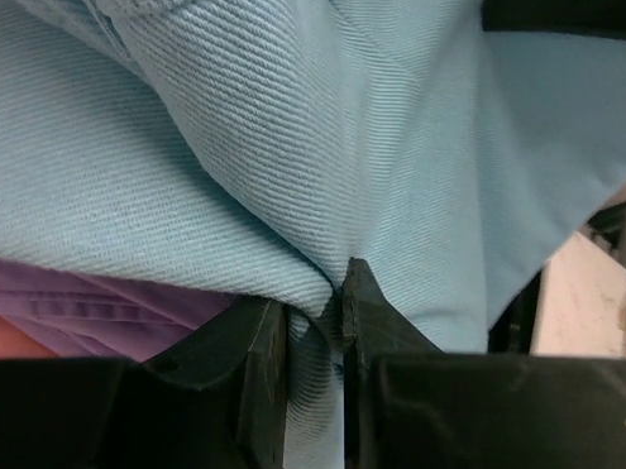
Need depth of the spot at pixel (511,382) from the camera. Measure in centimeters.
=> 3.3
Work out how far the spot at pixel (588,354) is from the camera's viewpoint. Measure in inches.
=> 17.9
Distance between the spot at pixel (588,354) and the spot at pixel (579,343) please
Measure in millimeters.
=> 14
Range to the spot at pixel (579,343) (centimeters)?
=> 45.4
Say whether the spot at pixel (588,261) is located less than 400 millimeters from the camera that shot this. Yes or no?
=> No
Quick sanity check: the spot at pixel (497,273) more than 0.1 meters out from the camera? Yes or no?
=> Yes
